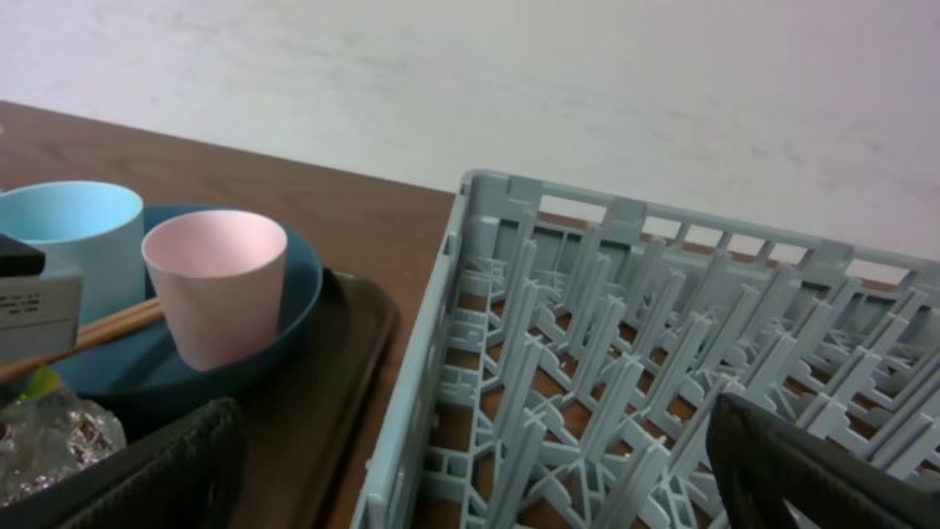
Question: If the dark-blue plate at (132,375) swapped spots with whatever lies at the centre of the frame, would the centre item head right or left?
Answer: left

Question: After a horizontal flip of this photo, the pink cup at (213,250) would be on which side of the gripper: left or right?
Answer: right

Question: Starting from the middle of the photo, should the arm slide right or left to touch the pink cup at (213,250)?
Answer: left

